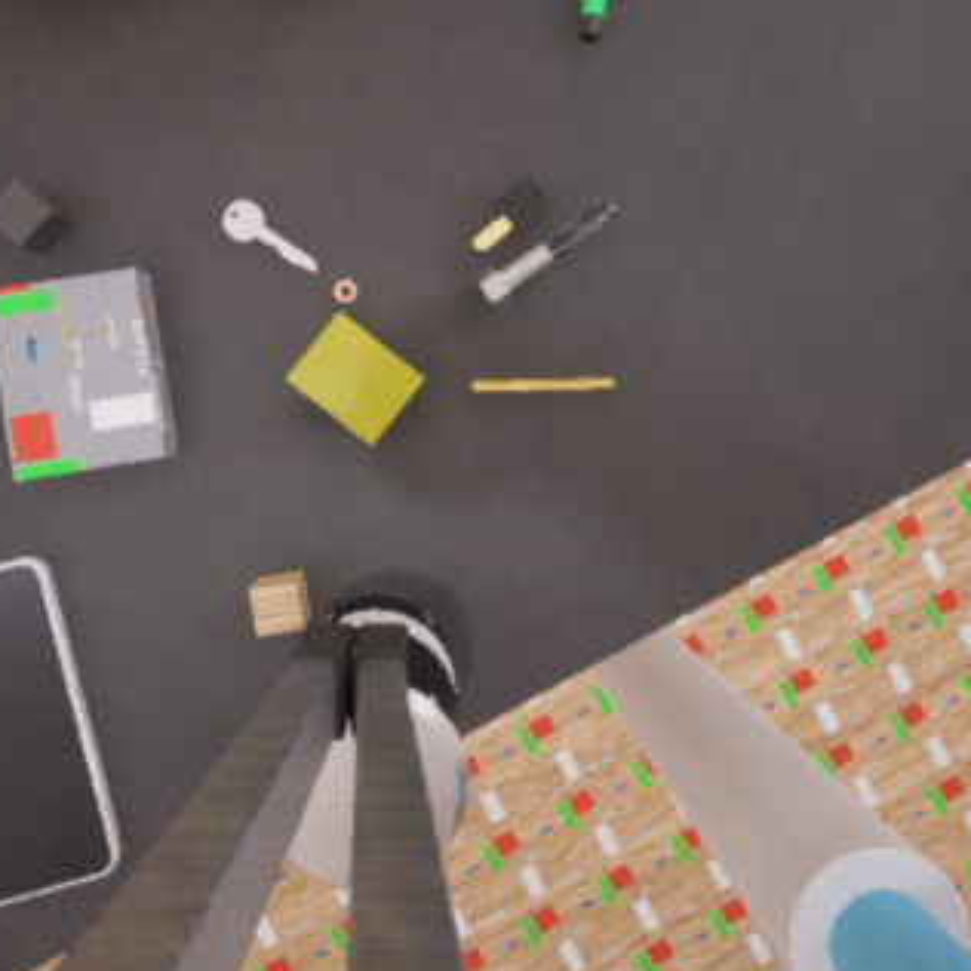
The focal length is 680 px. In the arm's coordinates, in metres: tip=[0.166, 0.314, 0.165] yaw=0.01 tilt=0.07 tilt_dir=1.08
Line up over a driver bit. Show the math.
Driver bit: pixel (542, 385)
Going straight down, the gripper lands at: (388, 507)
Gap right in the picture ≈ 0.077 m
Gap up in the picture ≈ 0.062 m
Picture right, in the arm's axes = (cos(yaw), sin(yaw)) = (cos(0.01), sin(0.01)) = (1.000, 0.010)
Picture up, in the arm's axes = (-sin(yaw), cos(yaw)) = (-0.010, 1.000)
Move = gap right × picture right + gap up × picture up = 0.077 × (1.000, 0.010) + 0.062 × (-0.010, 1.000) = (0.076, 0.063) m
New position = tip + move = (0.166, 0.314) + (0.076, 0.063) = (0.242, 0.377) m
Distance to move = √(0.076² + 0.063²) = 0.099 m
Already lined up (within 0.02 m)? 0.099 ≥ 0.02, so no
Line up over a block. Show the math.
Block: pixel (281, 603)
Going straight down, the gripper lands at: (388, 507)
Gap right in the picture ≈ -0.049 m
Gap up in the picture ≈ -0.041 m
Picture right, in the arm's axes = (cos(yaw), sin(yaw)) = (cos(0.01), sin(0.01)) = (1.000, 0.010)
Picture up, in the arm's axes = (-sin(yaw), cos(yaw)) = (-0.010, 1.000)
Move = gap right × picture right + gap up × picture up = -0.049 × (1.000, 0.010) + (-0.041) × (-0.010, 1.000) = (-0.049, -0.041) m
New position = tip + move = (0.166, 0.314) + (-0.049, -0.041) = (0.117, 0.273) m
Distance to move = √((-0.049)² + (-0.041)²) = 0.064 m
Already lined up (within 0.02 m)? 0.064 ≥ 0.02, so no
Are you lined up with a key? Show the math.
Key: pixel (256, 228)
Going straight down, the gripper lands at: (388, 507)
Gap right in the picture ≈ -0.066 m
Gap up in the picture ≈ 0.140 m
Picture right, in the arm's axes = (cos(yaw), sin(yaw)) = (cos(0.01), sin(0.01)) = (1.000, 0.010)
Picture up, in the arm's axes = (-sin(yaw), cos(yaw)) = (-0.010, 1.000)
Move = gap right × picture right + gap up × picture up = -0.066 × (1.000, 0.010) + 0.140 × (-0.010, 1.000) = (-0.067, 0.139) m
New position = tip + move = (0.166, 0.314) + (-0.067, 0.139) = (0.099, 0.453) m
Distance to move = √((-0.067)² + 0.139²) = 0.154 m
Lined up (within 0.02 m)? 0.154 ≥ 0.02, so no
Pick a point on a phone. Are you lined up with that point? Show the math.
Phone: pixel (4, 732)
Going straight down, the gripper lands at: (388, 507)
Gap right in the picture ≈ -0.184 m
Gap up in the picture ≈ -0.106 m
Picture right, in the arm's axes = (cos(yaw), sin(yaw)) = (cos(0.01), sin(0.01)) = (1.000, 0.010)
Picture up, in the arm's axes = (-sin(yaw), cos(yaw)) = (-0.010, 1.000)
Move = gap right × picture right + gap up × picture up = -0.184 × (1.000, 0.010) + (-0.106) × (-0.010, 1.000) = (-0.183, -0.108) m
New position = tip + move = (0.166, 0.314) + (-0.183, -0.108) = (-0.017, 0.206) m
Distance to move = √((-0.183)² + (-0.108)²) = 0.212 m
Lined up (within 0.02 m)? 0.212 ≥ 0.02, so no
